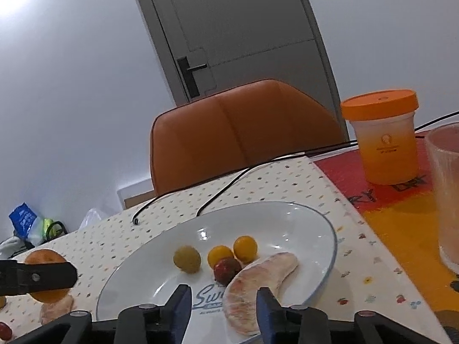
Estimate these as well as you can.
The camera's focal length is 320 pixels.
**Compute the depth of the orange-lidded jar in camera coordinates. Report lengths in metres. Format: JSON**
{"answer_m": 0.33}

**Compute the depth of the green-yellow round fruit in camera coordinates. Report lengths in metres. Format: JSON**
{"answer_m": 0.31}

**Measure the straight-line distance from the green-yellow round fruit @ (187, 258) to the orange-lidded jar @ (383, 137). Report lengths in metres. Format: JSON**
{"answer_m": 0.26}

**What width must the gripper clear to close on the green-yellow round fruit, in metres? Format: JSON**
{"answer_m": 0.03}

